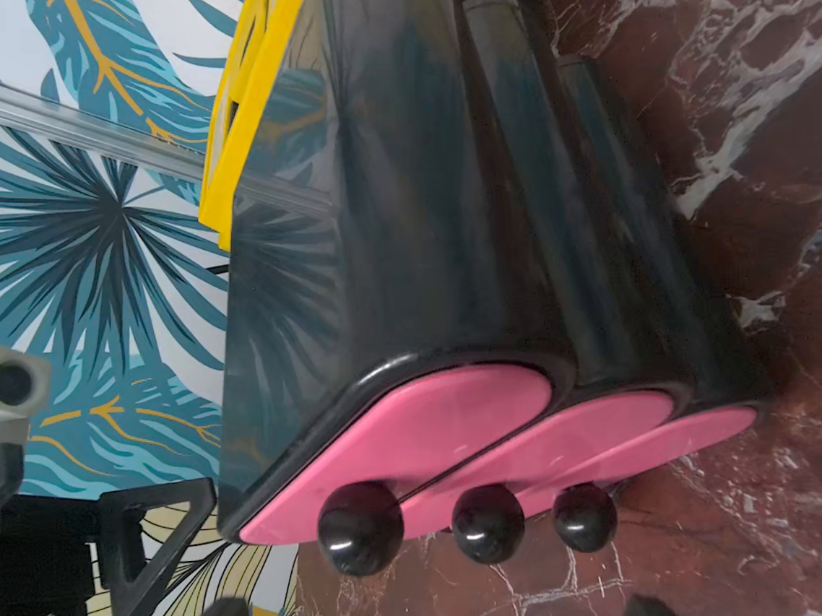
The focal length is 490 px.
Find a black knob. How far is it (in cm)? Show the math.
Position in the image: (360, 515)
Endpoints: (360, 483), (360, 576)
Apparent span = 576 − 483 = 93 px
Physical span ≈ 2.9 cm
Depth = focal length × physical span ÷ apparent span = 490 × 2.9 ÷ 93 = 15.3 cm
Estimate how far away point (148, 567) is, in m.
0.250
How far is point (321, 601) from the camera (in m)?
0.548
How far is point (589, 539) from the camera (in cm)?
20.9
